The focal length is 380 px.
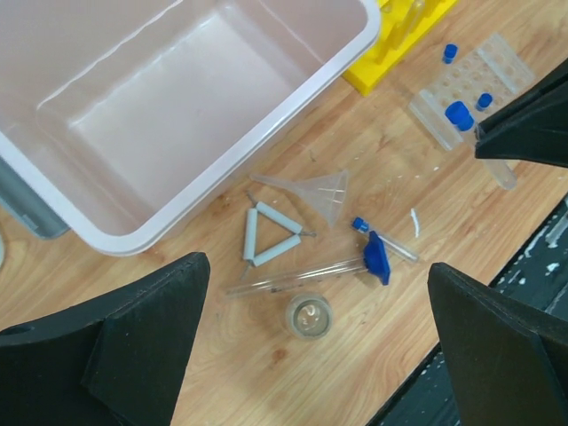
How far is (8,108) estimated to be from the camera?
341 millimetres

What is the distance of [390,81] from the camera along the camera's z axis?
45.9 centimetres

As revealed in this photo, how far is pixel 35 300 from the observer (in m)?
0.396

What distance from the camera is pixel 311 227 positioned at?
42.2cm

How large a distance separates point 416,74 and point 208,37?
253mm

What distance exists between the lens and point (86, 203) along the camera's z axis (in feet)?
0.972

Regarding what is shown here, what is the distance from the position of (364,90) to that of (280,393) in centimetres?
34.8

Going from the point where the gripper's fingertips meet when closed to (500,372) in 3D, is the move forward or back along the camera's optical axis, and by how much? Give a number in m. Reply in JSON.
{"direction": "back", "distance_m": 0.065}

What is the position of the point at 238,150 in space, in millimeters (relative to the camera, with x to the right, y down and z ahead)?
(-32, -45, 281)

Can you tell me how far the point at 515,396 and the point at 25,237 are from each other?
451 mm

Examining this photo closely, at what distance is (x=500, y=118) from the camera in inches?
8.96

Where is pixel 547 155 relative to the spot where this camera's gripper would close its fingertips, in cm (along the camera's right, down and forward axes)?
(15.0, -5.6, 7.4)

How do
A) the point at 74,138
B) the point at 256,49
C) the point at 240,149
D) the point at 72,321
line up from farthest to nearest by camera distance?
the point at 256,49 → the point at 74,138 → the point at 240,149 → the point at 72,321

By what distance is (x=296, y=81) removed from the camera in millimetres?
446

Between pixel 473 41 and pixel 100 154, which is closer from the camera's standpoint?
pixel 100 154

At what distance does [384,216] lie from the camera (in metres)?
0.429

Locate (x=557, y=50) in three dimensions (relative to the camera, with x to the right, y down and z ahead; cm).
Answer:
(36.8, -21.9, 48.1)

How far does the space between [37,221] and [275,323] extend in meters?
0.232

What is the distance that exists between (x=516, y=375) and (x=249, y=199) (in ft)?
1.188

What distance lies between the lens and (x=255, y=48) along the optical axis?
45.3 centimetres

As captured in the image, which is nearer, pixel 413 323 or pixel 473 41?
pixel 413 323

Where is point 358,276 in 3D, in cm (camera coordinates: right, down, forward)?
(8.3, 7.0, 41.6)

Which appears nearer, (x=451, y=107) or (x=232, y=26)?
(x=451, y=107)

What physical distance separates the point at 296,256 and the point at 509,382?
0.339 m

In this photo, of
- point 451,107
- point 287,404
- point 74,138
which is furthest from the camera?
point 74,138

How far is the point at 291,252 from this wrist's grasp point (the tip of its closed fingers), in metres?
0.269

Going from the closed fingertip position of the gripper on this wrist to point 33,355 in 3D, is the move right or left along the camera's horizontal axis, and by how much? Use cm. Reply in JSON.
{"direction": "left", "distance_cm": 5.2}
